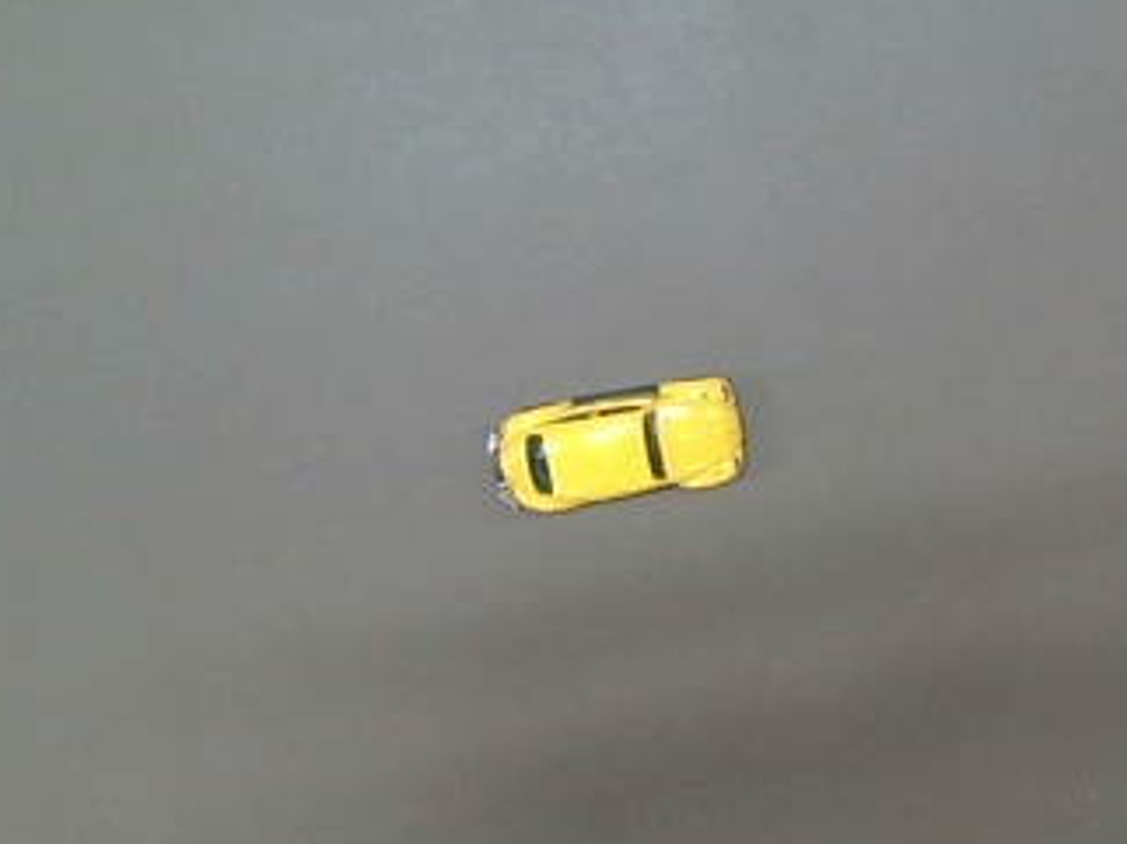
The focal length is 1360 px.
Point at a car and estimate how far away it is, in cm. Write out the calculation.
Location: (614, 443)
Edges: (496, 466), (742, 426)
Apparent size = √((742 - 496)² + (466 - 426)²) = 249 px
Physical size ≈ 10.7 cm
Depth = focal length × physical size / apparent size = 1360 × 10.7 / 249 = 58.4 cm
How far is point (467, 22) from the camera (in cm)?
57.0
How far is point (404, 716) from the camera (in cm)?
62.8
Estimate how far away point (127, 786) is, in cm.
63.1
